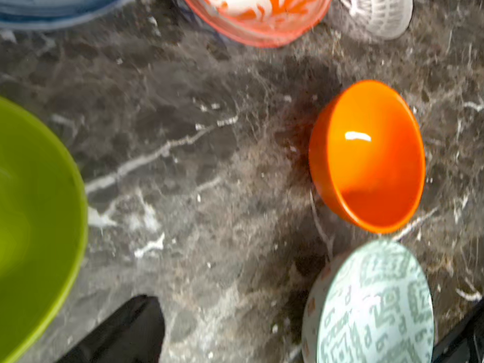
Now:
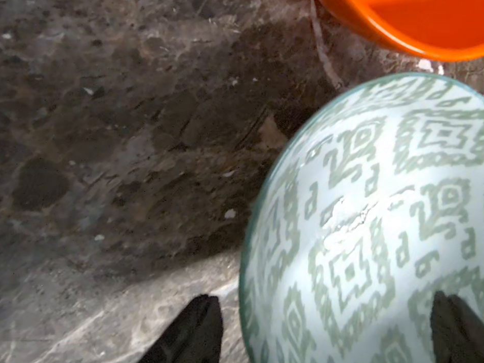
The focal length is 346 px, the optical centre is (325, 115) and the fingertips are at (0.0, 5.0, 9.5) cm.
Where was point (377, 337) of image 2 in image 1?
out of view
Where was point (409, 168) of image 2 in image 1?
[367, 284]
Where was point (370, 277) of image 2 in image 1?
[352, 356]
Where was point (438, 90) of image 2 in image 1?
[383, 245]
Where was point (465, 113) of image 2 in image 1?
[395, 254]
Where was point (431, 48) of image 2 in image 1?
[378, 226]
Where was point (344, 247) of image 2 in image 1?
[336, 339]
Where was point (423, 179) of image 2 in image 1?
[374, 289]
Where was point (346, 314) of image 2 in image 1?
out of view
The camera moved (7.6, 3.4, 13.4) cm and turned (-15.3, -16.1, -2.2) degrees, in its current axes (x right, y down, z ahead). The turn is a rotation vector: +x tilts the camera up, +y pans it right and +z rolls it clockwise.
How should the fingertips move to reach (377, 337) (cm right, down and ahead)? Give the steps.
In image 1: out of view, so can't triangulate
Depth by eye ~ 14.7 cm
Right of the camera ~ 2.2 cm
Down from the camera ~ 8.8 cm
From the fingertips = (right, down, depth) - fingertips = (2.2, 8.8, 14.7) - (0.0, 5.0, 9.5) = (2.2, 3.8, 5.2) cm
Is that point where the fingertips would close? no
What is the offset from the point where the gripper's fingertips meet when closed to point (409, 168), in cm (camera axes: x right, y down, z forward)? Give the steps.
In image 1: (367, 284)
Lens distortion: small
Corrected for the turn = (367, 284) rotated by (15.3, 16.1, 2.2) degrees = (459, 191)
Parallax in x = 459 - 409 = 50 px
Pixels from centre = 459 - 325 = 134 px
Depth = (focal length * move right - pixels from centre * move ahead) / parallax = (346 * 7.6 - 134 * 13.4) / 50 = (2629.6 - 1795.6) / 50 = 834 / 50 = 16.7 cm
Right of the camera = (x - centre x) * depth / focal length = (409 - 325) * 16.7 / 346 = 4.1 cm
Down from the camera = (y - centre y) * depth / focal length = (168 - 115) * 16.7 / 346 = 2.6 cm
From the fingertips = (right, down, depth) - fingertips = (4.1, 2.6, 16.7) - (0.0, 5.0, 9.5) = (4.1, -2.4, 7.2) cm
Is that point where the fingertips would close? no
